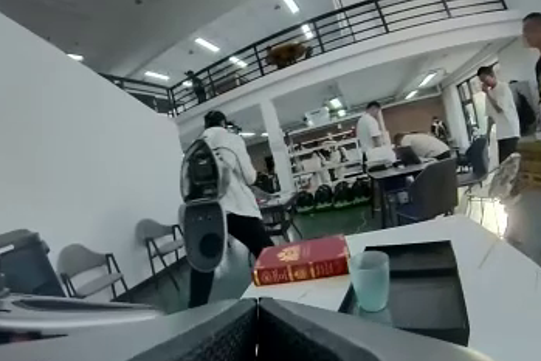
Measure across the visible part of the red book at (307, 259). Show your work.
Actual size ≈ 25.4 cm
Edge pixels: (254, 267), (348, 254)
Size in the image = sqrt((348 - 254)^2 + (267 - 254)^2) = 95 px
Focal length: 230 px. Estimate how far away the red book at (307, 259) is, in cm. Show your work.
Depth = focal length * actual size / size in the image = 230 * 25.4 / 95 = 61.5 cm
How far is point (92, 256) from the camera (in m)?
1.937
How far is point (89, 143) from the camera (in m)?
2.180
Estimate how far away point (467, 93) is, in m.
4.056
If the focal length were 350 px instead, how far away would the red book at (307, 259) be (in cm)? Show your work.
Depth = focal length * actual size / size in the image = 350 * 25.4 / 95 = 93.6 cm
